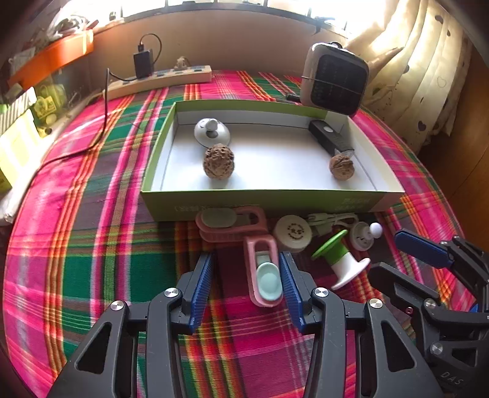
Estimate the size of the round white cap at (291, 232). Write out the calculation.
Physical size ≈ 2.7 cm
Edge pixels: (283, 216), (302, 250)
Apparent size = √((302 - 283)² + (250 - 216)²) = 39 px
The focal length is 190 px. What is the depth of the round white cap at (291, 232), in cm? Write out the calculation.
Depth = focal length · physical size / apparent size = 190 · 2.7 / 39 = 13.2 cm
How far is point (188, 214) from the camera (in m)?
0.13
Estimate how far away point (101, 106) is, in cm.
26.9
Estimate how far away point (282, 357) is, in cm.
9.1
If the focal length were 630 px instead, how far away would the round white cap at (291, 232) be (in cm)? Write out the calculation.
Depth = focal length · physical size / apparent size = 630 · 2.7 / 39 = 43.6 cm
